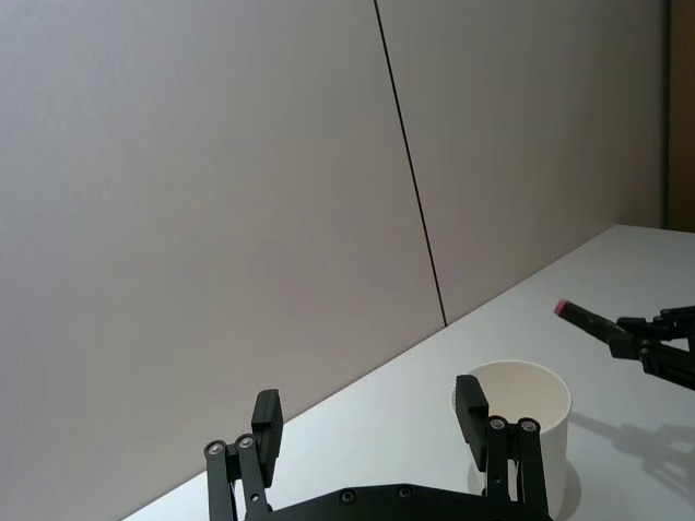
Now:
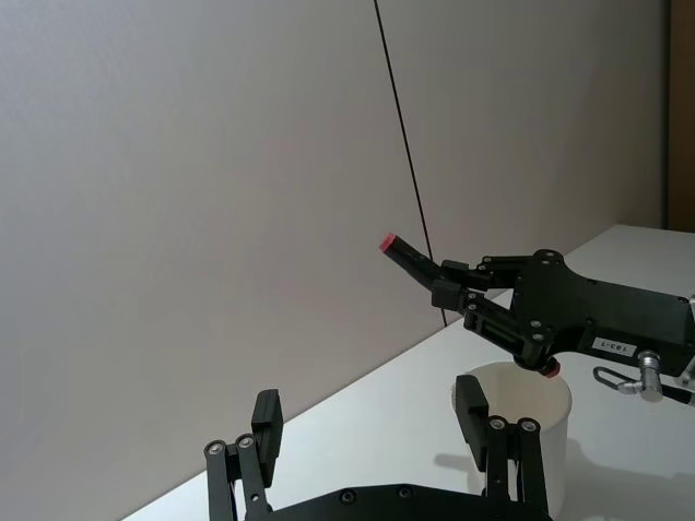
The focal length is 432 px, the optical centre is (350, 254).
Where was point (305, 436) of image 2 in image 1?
[305, 436]
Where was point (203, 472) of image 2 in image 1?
[203, 472]
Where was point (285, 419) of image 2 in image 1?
[286, 419]
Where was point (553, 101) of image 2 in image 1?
[553, 101]
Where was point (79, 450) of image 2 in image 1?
[79, 450]
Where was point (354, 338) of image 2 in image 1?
[354, 337]
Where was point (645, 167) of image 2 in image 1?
[644, 167]
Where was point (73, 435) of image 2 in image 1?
[73, 435]
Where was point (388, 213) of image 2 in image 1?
[388, 213]
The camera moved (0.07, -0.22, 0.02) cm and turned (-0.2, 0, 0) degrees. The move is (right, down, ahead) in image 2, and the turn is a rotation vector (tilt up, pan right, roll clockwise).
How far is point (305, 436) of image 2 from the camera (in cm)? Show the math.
Match in image 1: (305, 436)
Lens distortion: small
Corrected for the turn = (305, 436) rotated by (0.2, 0, 0) degrees = (305, 434)
Disparity in y = 434 − 436 = -2 px, too small to triangulate
Depth by eye ≈ 50.4 cm
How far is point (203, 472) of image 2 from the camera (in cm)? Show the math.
Match in image 1: (203, 472)
Lens distortion: small
Corrected for the turn = (203, 472) rotated by (0.2, 0, 0) degrees = (203, 470)
Disparity in y = 470 − 472 = -2 px, too small to triangulate
Depth by eye ≈ 49.2 cm
